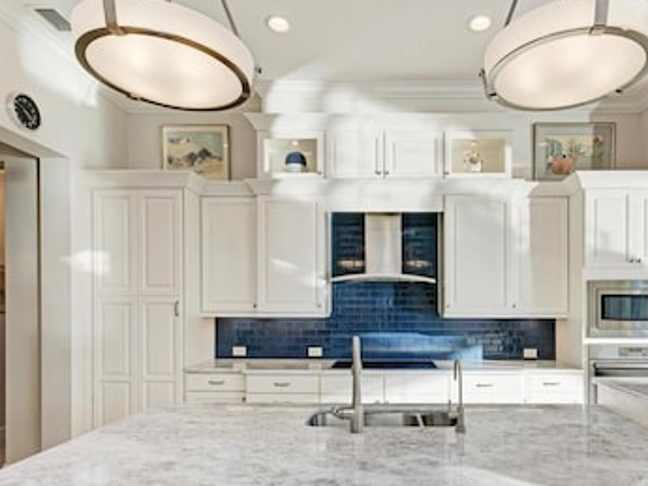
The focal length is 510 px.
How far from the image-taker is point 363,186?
392cm

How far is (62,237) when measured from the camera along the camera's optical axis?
391cm

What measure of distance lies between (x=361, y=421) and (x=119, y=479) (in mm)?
793

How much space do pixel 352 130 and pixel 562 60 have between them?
2618mm

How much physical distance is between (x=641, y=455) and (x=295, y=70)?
11.1 ft

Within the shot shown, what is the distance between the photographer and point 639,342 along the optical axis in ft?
10.7

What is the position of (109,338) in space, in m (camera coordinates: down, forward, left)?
(0.72, 3.91, 1.54)

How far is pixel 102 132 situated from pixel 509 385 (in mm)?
3667

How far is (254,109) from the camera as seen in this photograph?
4.48 meters

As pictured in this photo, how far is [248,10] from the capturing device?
127 inches

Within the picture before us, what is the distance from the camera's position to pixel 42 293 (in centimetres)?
388

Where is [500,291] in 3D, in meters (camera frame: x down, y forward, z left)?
(0.38, 3.74, -1.36)

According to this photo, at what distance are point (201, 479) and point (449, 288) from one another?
2801 millimetres

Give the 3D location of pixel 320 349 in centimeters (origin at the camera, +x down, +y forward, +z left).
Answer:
(90, 420, 1)

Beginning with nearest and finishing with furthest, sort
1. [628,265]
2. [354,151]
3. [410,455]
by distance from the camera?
1. [410,455]
2. [628,265]
3. [354,151]

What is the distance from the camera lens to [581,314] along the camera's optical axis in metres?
3.43

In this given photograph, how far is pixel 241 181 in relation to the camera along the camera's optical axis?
435 centimetres

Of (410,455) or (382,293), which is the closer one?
(410,455)

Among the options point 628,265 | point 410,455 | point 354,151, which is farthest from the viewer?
point 354,151

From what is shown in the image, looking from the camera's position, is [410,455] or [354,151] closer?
[410,455]

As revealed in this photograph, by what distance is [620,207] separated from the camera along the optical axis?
11.3 ft

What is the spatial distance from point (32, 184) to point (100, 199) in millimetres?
433
